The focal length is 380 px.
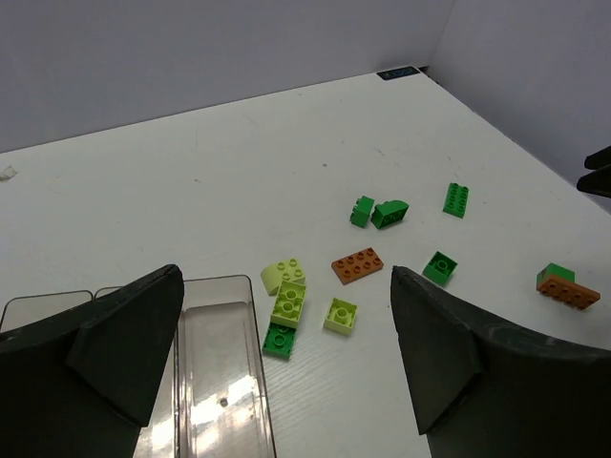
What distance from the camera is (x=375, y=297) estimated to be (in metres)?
0.476

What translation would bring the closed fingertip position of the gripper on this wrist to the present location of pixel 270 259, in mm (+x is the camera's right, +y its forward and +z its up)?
(-31, 344, -18)

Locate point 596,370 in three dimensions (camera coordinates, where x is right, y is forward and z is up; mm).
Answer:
(38, 47, -18)

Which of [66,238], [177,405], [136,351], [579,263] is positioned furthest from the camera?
[579,263]

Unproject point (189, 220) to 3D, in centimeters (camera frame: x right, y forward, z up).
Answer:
(-15.0, 51.7, 1.6)

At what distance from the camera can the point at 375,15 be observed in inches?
28.56

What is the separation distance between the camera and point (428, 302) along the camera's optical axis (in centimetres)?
10.5

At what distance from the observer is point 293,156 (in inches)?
24.56

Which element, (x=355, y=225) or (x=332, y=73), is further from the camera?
(x=332, y=73)

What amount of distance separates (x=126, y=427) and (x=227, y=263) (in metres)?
0.383

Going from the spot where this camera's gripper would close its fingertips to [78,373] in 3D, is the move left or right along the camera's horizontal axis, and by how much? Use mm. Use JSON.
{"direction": "left", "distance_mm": 42}

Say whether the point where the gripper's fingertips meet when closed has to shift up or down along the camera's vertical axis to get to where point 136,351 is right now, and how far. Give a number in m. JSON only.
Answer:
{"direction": "down", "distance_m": 0.018}

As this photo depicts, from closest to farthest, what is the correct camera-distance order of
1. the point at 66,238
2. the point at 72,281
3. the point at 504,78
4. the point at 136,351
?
1. the point at 136,351
2. the point at 72,281
3. the point at 66,238
4. the point at 504,78

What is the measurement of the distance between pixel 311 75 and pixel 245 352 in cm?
57.0

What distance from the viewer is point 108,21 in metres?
0.503

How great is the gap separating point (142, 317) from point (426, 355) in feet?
0.276

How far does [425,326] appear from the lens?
10.9cm

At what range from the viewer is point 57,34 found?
0.485m

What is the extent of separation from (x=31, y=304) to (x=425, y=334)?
1.517 ft

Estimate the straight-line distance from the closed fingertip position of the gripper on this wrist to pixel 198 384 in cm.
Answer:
29.4

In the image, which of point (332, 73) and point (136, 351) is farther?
point (332, 73)

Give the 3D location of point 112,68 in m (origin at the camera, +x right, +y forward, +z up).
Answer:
(-0.275, 0.549, 0.243)

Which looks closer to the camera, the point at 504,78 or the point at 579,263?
the point at 579,263

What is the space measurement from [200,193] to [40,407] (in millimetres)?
499

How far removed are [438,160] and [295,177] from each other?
0.266m

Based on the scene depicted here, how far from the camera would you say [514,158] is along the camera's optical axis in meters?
0.694

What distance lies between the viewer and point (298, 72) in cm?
73.2
